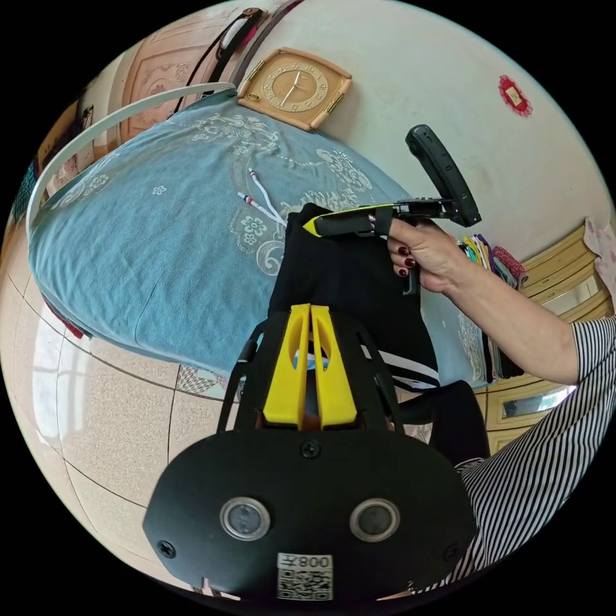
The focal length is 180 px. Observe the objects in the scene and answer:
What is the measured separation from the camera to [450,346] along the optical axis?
55.6 cm

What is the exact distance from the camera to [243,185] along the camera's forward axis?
1.031 feet

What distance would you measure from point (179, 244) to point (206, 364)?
18.0 cm

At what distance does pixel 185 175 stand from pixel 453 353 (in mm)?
972

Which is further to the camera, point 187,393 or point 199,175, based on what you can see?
point 187,393

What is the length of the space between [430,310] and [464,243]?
93.0 cm

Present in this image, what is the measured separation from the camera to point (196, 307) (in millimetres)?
211

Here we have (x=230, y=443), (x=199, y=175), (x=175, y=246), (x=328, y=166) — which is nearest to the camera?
(x=230, y=443)

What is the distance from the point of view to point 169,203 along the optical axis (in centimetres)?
21.9

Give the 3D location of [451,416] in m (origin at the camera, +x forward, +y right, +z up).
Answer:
(0.474, 0.513, -0.376)

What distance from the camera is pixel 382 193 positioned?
2.260ft

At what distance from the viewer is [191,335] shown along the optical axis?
0.666 feet

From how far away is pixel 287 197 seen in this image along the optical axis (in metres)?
0.368

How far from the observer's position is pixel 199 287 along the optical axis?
0.218 metres

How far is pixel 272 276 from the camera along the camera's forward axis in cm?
28.1

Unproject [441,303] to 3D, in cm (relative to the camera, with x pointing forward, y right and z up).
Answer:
(62.5, 53.4, 3.9)

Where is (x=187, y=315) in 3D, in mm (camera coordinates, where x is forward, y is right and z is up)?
(202, -161, -3)

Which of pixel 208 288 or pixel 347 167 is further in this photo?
pixel 347 167

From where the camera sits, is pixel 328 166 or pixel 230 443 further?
pixel 328 166

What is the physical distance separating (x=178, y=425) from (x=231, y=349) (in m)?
0.722

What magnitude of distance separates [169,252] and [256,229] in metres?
0.153

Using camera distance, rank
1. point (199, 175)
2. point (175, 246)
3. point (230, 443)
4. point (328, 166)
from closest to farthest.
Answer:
point (230, 443), point (175, 246), point (199, 175), point (328, 166)

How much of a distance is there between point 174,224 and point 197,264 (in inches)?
3.54
